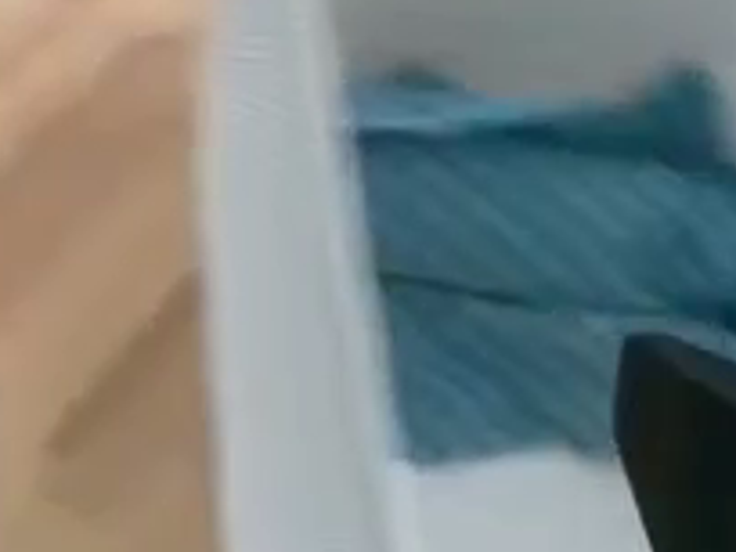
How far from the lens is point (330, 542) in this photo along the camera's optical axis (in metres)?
0.322

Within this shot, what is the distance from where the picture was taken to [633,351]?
111 millimetres

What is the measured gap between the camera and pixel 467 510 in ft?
1.666

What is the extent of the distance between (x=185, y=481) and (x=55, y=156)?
17.5 cm

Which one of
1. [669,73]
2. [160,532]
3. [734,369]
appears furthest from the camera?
[669,73]

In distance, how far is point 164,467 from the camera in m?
0.483

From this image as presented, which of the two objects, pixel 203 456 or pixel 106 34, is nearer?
pixel 203 456

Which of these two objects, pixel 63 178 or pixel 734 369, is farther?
pixel 63 178

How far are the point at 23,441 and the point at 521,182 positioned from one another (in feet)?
0.777

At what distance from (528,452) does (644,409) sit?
1.411ft

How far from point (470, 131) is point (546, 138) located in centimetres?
3.9

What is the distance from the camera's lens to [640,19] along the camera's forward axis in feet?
1.824

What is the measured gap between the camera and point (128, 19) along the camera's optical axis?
0.617 metres

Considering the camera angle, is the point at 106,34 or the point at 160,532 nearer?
the point at 160,532

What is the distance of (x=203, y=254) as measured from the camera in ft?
1.775

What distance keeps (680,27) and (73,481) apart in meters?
0.343

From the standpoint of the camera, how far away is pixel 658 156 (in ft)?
1.835

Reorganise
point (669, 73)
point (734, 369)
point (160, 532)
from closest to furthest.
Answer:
point (734, 369), point (160, 532), point (669, 73)

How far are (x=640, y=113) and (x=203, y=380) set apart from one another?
233 mm

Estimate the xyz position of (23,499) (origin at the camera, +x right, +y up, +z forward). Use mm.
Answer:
(-137, -89, 457)

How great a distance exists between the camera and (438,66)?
56.3cm

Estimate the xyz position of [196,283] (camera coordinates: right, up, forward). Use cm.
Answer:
(-8.0, -0.3, 53.9)

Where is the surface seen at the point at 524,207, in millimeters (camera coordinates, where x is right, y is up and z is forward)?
(65, 30, 515)
